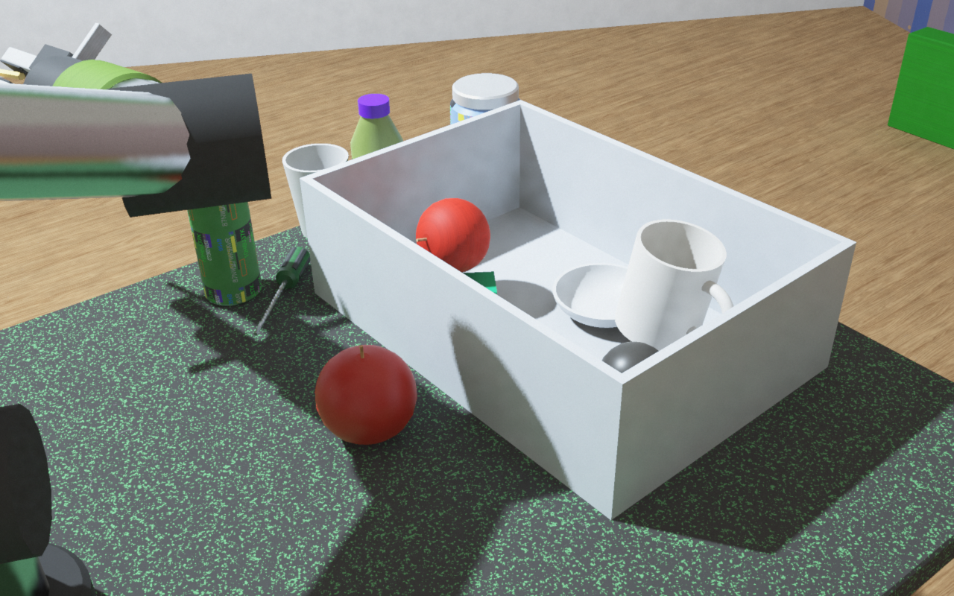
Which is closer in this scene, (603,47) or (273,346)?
(273,346)

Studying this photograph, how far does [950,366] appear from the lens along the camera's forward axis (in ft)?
7.08

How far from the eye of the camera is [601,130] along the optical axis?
3238 mm

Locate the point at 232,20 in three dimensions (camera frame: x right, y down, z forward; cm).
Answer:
(-95.2, -108.3, 380.0)

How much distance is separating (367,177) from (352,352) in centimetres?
22.5

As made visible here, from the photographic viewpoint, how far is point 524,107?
38.37 inches

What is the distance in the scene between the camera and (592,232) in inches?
38.01

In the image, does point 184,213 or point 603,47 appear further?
point 603,47

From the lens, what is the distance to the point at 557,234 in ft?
3.26

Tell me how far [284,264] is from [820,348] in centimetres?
48.3

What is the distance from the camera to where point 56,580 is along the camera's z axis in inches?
23.32

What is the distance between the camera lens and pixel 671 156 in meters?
3.07

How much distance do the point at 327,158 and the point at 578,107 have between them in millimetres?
2511

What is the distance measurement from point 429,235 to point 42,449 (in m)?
0.37

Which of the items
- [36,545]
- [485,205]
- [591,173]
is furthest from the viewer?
[485,205]

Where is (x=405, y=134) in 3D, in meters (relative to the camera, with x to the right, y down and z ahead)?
(-0.237, -0.544, 3.241)

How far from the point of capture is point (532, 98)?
11.408ft
